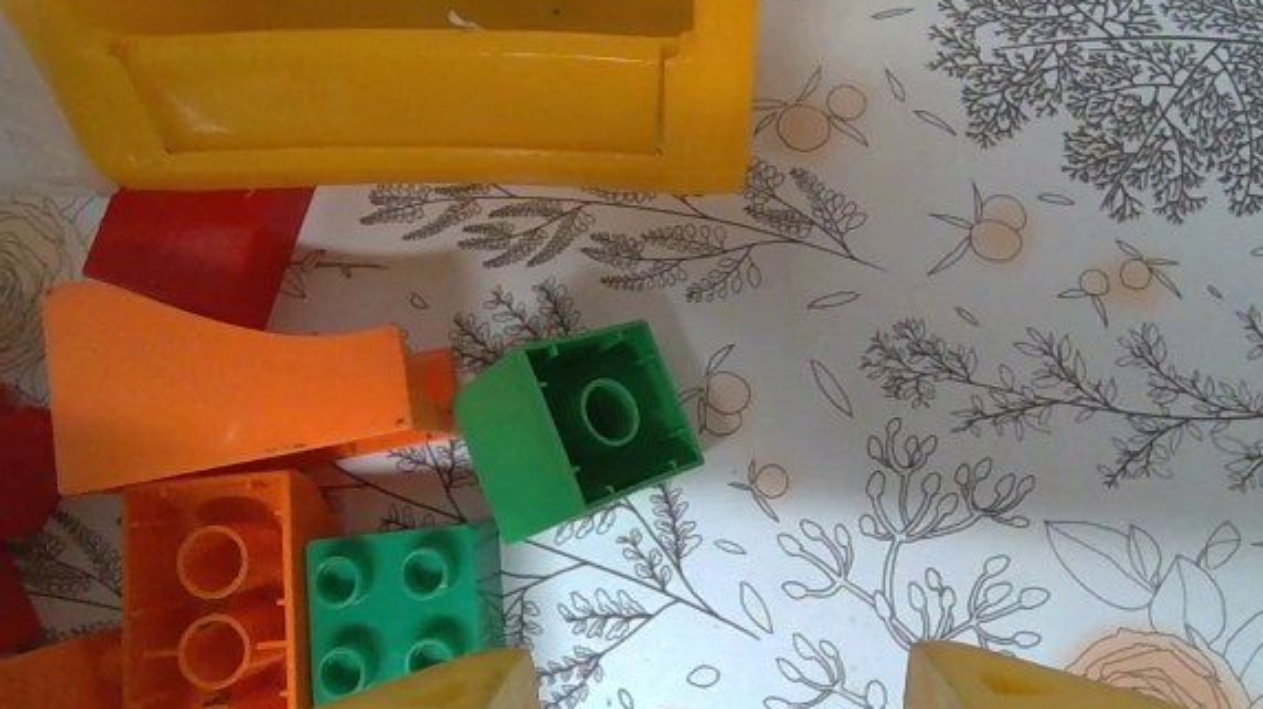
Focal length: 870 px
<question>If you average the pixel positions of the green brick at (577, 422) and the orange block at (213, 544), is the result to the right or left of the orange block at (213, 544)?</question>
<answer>right</answer>
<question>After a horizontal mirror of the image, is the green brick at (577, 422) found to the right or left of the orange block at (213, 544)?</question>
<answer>left</answer>
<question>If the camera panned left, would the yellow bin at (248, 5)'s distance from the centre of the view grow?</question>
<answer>no</answer>
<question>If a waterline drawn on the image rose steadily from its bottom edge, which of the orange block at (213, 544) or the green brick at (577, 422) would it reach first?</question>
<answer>the orange block</answer>
